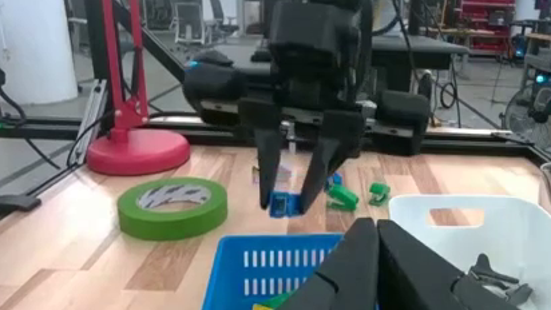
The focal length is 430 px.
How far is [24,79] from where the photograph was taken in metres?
3.685

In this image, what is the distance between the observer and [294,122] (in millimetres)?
351

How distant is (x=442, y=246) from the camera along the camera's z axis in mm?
392

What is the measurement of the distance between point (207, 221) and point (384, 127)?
0.786 feet

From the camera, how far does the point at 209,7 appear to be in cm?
411.7

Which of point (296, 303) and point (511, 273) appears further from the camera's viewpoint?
point (511, 273)

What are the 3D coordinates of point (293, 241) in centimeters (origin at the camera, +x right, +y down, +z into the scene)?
(1.6, 7.2, 36.5)

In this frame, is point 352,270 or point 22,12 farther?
point 22,12

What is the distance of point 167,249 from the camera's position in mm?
458

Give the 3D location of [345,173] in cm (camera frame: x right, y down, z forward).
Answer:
(10.6, 2.7, 64.6)

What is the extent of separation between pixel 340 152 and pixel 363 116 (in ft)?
0.105

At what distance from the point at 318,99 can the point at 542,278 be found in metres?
0.243

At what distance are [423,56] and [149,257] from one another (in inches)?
37.21

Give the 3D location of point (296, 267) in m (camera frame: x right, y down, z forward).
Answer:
(0.018, 0.096, 0.368)

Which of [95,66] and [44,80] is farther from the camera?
[44,80]

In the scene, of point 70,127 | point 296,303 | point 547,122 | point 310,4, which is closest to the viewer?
point 296,303

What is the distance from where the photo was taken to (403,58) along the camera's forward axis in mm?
1166

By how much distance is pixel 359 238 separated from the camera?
0.291ft

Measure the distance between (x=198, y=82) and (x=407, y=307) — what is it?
29.3 centimetres

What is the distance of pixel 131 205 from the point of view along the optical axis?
49.9 centimetres

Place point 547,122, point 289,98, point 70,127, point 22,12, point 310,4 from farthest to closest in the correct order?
point 22,12, point 547,122, point 70,127, point 289,98, point 310,4

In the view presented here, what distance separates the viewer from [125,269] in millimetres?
424

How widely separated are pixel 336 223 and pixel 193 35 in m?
3.925
